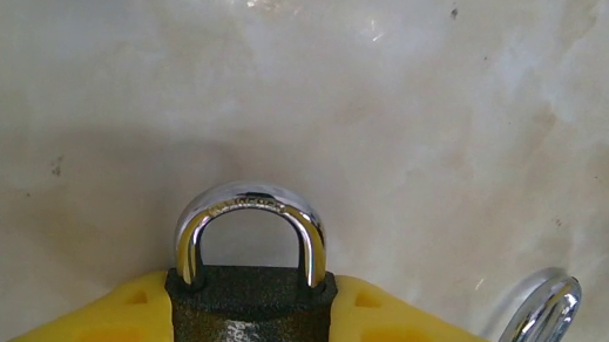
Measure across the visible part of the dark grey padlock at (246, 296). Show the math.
True size ≈ 3.0 cm
Opposite edges: (169, 296), (335, 296)
Size in pixels = 335 − 169 = 166 px
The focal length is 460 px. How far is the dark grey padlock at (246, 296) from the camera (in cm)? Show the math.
Distance = focal length × true size / size in pixels = 460 × 3.0 / 166 = 8.3 cm
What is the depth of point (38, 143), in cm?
7.4
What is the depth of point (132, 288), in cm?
8.5
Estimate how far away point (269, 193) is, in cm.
8.6
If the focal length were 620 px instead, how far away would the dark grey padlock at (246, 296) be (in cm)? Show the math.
Distance = focal length × true size / size in pixels = 620 × 3.0 / 166 = 11.2 cm
